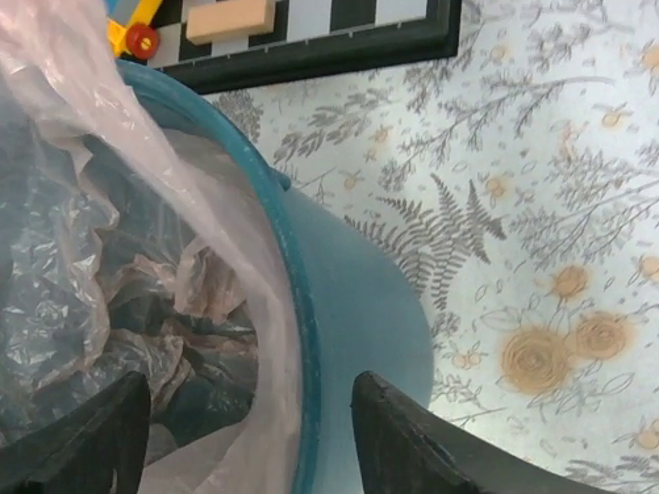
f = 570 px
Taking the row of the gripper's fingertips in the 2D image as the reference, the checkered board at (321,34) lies above it.
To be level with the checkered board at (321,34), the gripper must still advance 353 mm.
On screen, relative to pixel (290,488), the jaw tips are higher.
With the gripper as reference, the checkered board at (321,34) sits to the right.
